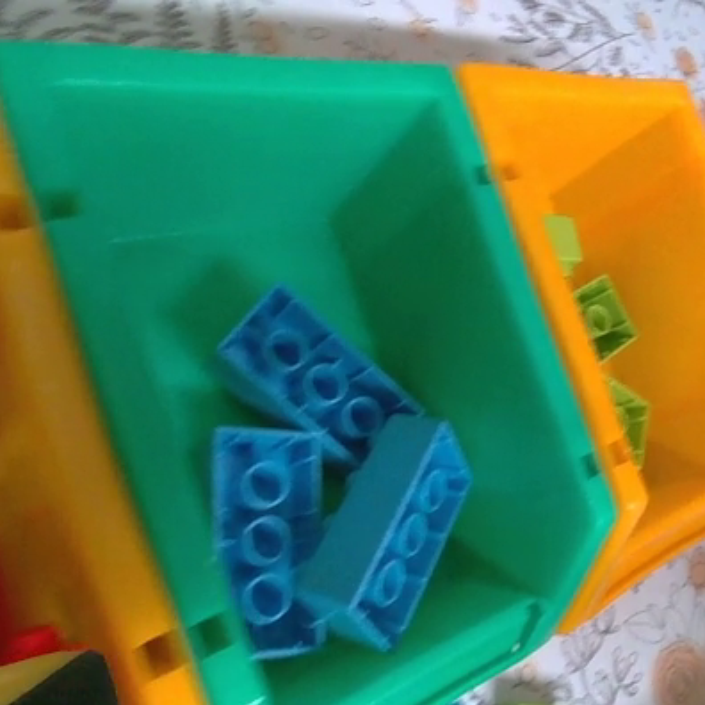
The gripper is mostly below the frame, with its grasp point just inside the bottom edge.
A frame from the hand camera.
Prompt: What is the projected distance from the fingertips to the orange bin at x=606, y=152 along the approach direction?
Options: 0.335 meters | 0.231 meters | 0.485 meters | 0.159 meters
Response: 0.231 meters

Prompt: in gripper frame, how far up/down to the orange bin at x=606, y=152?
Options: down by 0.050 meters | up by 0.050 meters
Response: up by 0.050 meters

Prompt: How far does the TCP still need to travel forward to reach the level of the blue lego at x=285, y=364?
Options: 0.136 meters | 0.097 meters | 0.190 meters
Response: 0.136 meters

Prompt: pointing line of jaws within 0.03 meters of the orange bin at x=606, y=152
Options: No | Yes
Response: No

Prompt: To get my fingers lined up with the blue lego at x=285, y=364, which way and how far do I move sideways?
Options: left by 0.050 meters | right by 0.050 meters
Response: left by 0.050 meters

